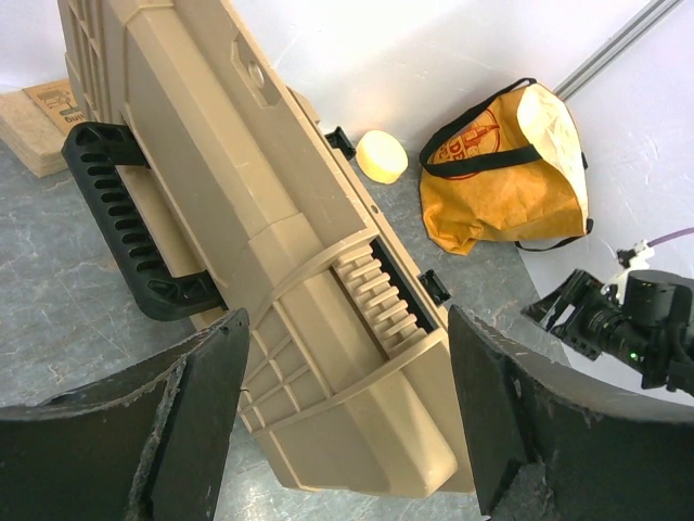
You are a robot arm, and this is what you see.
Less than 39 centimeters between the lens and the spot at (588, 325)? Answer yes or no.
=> no
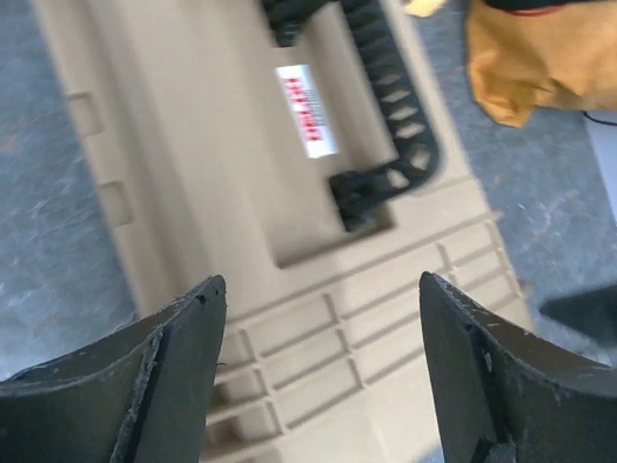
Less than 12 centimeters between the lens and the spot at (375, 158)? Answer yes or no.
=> no
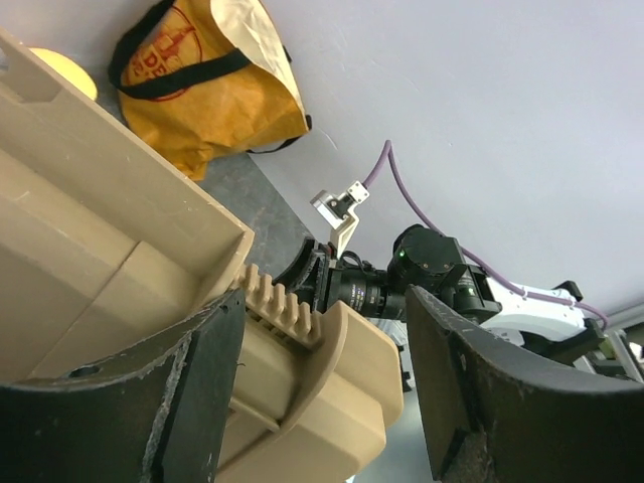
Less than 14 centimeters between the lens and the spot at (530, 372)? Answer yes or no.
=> yes
